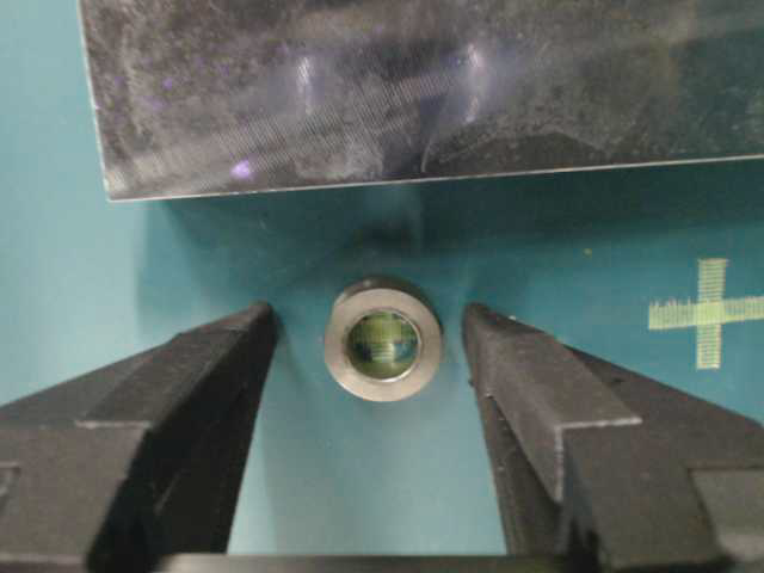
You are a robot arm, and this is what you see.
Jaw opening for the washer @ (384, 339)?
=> around 0.024 meters
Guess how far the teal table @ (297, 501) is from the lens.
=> around 0.183 meters
